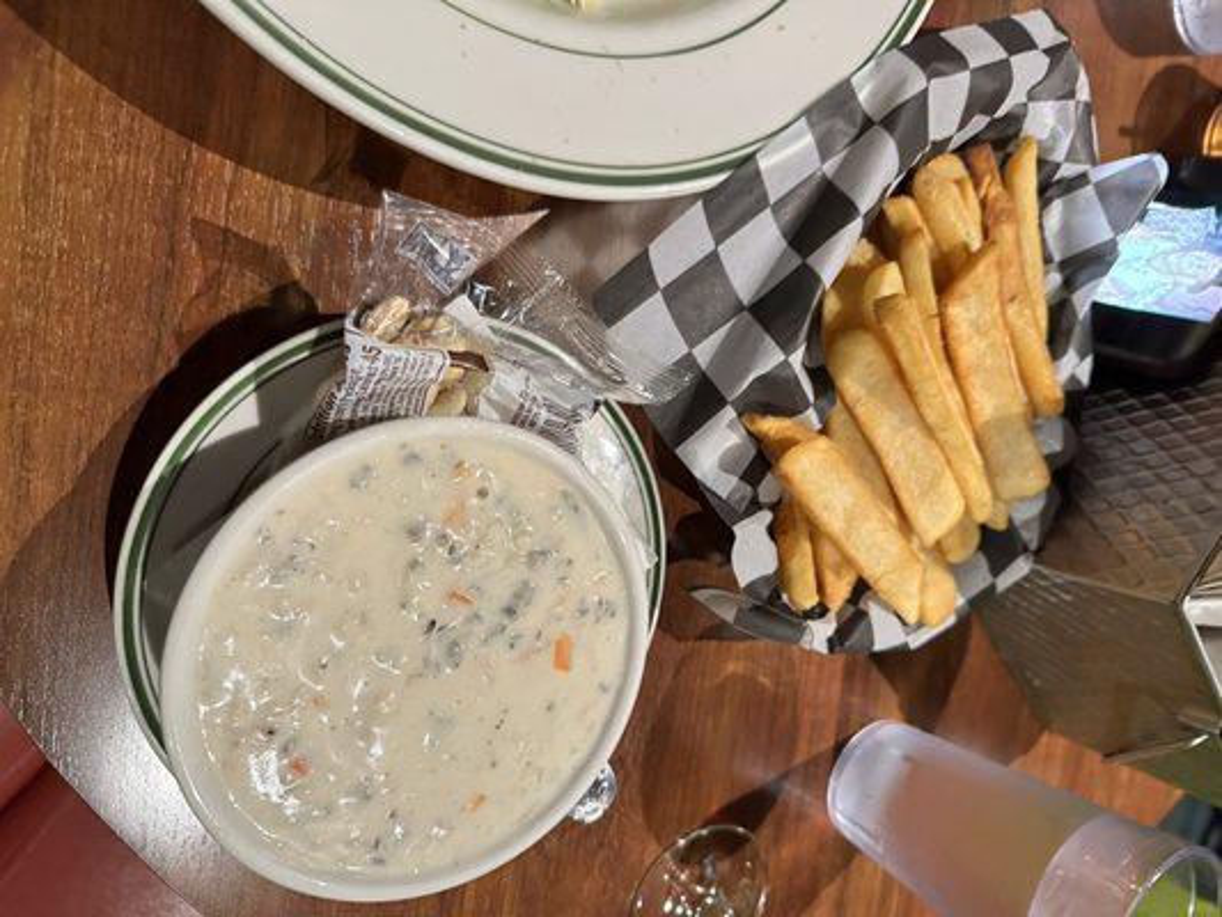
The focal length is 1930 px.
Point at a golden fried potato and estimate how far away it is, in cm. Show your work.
Position in the image: (1014, 287)
Endpoints: (980, 145), (1048, 416)
Size in the image = √((1048 − 980)² + (416 − 145)²) = 279 px
Actual size ≈ 8.5 cm
Depth = focal length × actual size / size in the image = 1930 × 8.5 / 279 = 58.8 cm
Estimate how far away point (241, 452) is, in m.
0.509
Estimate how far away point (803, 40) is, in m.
0.532
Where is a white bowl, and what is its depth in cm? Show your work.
Position in the image: (189, 643)
Endpoints: (193, 808), (601, 491)
Size in the image = √((601 − 193)² + (808 − 491)²) = 517 px
Actual size ≈ 12.7 cm
Depth = focal length × actual size / size in the image = 1930 × 12.7 / 517 = 47.4 cm
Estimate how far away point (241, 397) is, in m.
0.505
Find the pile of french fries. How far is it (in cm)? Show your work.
Position in the image: (922, 390)
Endpoints: (840, 606), (1023, 138)
Size in the image = √((1023 − 840)² + (606 − 138)²) = 503 px
Actual size ≈ 14.9 cm
Depth = focal length × actual size / size in the image = 1930 × 14.9 / 503 = 57.2 cm
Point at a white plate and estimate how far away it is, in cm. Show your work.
Position in the image: (244, 450)
Endpoints: (124, 533), (629, 422)
Size in the image = √((629 − 124)² + (533 − 422)²) = 517 px
Actual size ≈ 13.6 cm
Depth = focal length × actual size / size in the image = 1930 × 13.6 / 517 = 50.8 cm
